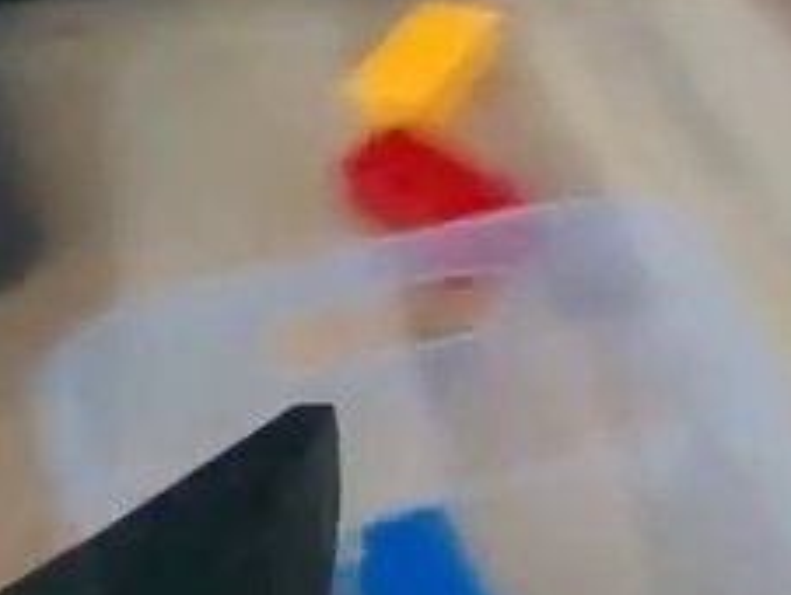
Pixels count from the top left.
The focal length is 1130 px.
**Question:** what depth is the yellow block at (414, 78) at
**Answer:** 41.7 centimetres

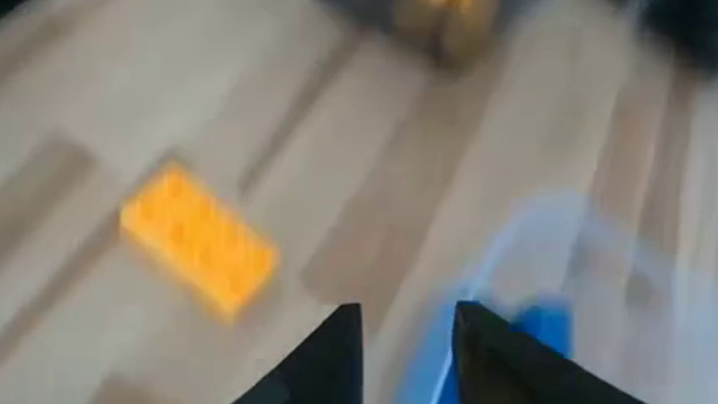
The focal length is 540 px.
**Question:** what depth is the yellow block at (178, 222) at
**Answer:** 22.4 centimetres

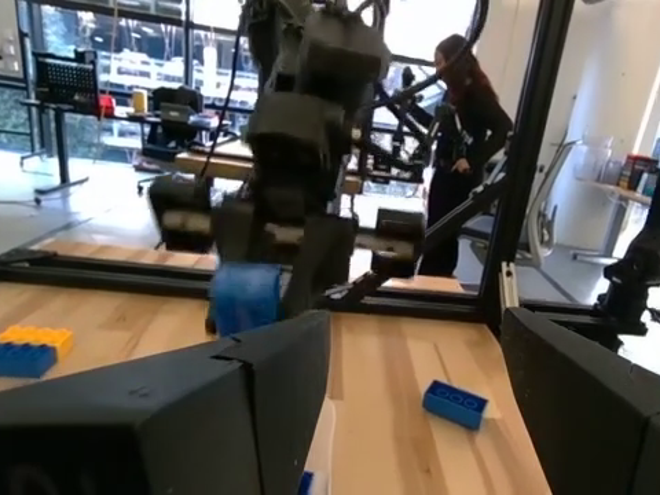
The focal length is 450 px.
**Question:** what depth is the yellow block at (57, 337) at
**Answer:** 48.6 centimetres

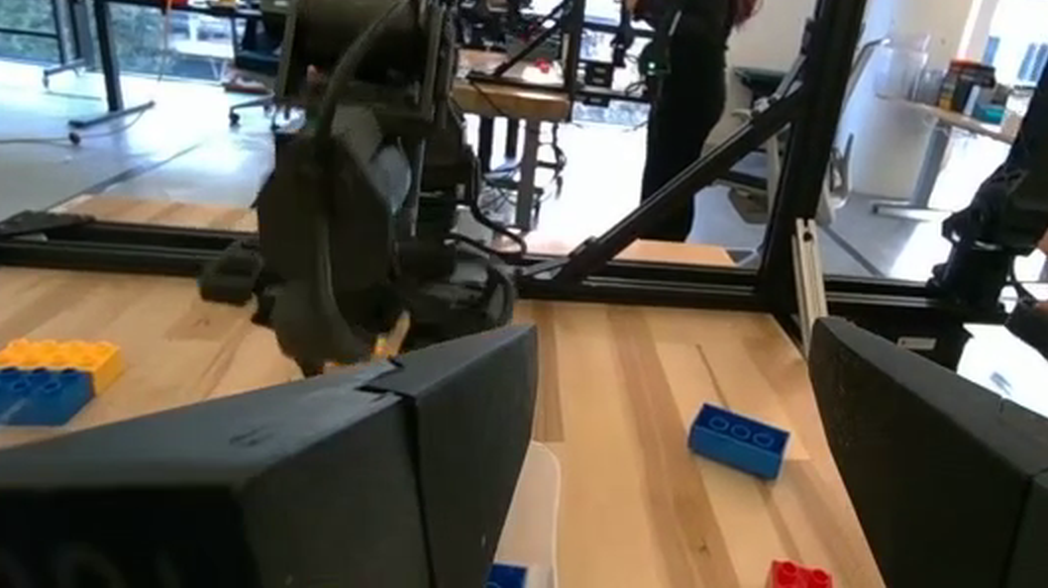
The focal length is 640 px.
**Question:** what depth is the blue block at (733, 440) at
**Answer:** 44.4 centimetres

